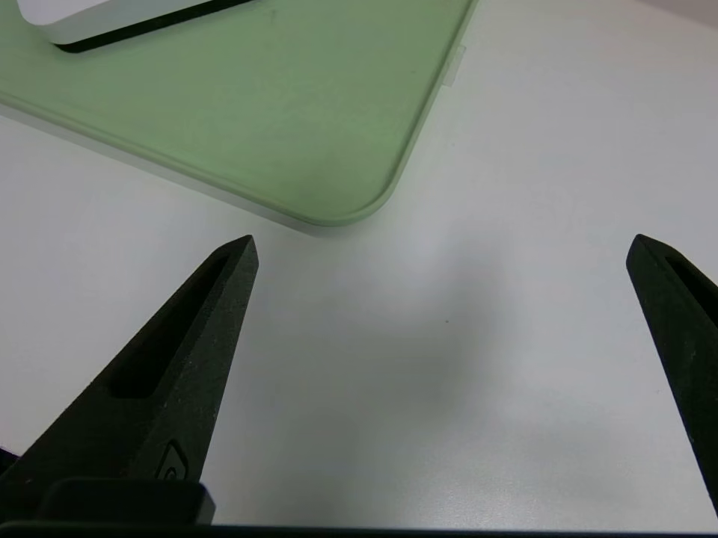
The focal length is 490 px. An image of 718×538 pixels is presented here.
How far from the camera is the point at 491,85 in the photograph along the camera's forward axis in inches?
10.66

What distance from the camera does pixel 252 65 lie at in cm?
27.5

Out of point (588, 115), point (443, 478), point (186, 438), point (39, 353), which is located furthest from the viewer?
point (588, 115)

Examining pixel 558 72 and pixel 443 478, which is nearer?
pixel 443 478

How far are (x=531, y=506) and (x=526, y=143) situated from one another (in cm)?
18.1

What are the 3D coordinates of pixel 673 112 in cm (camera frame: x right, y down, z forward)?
(18.0, -9.0, 26.3)

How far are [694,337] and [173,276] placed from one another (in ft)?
0.711

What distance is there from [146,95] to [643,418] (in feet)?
0.981

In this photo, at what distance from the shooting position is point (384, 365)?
0.223 meters

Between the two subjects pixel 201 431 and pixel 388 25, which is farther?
pixel 388 25

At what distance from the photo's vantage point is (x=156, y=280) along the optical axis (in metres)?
0.239

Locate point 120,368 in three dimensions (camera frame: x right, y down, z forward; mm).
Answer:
(-39, 16, 82)

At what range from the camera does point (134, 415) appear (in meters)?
0.074

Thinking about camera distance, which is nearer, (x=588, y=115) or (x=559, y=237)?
(x=559, y=237)

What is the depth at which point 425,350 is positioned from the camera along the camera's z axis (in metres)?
0.225

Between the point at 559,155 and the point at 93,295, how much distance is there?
0.245 metres

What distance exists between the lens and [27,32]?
284 millimetres

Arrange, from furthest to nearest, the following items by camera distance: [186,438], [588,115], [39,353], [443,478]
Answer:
[588,115] → [39,353] → [443,478] → [186,438]

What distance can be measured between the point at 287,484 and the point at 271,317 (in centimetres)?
7.4

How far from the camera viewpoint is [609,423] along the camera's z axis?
211mm

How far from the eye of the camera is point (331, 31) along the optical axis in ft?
0.924

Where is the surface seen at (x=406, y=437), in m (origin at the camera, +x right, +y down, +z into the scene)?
(0.021, 0.075, 0.213)

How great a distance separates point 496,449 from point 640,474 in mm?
65
